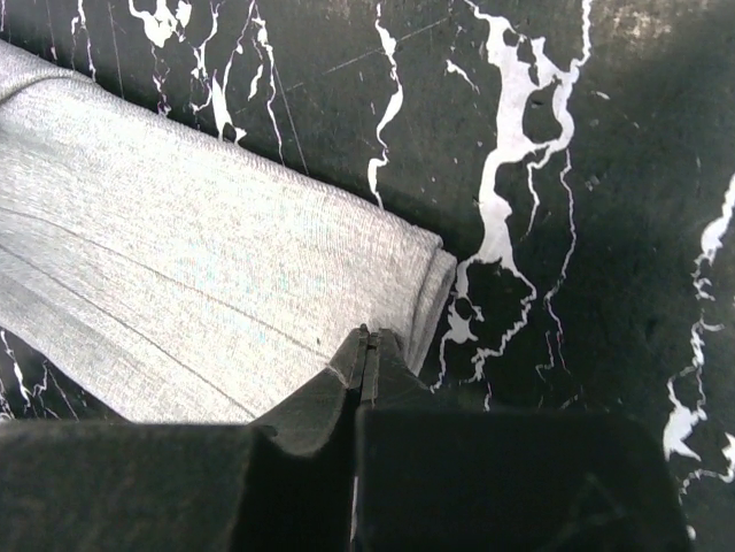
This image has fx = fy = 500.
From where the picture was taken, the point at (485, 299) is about 14.4 centimetres away.
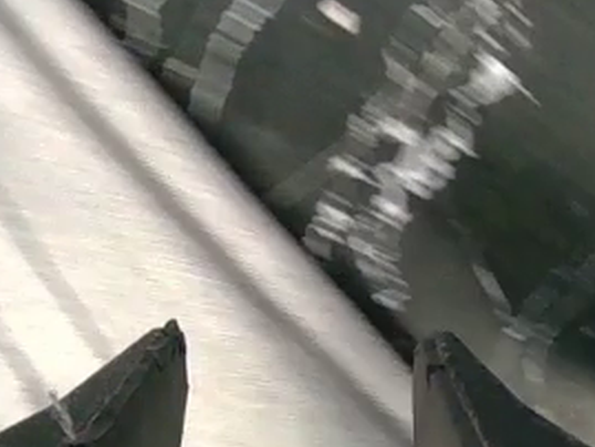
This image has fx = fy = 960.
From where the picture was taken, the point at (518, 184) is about 18.6 centimetres away.
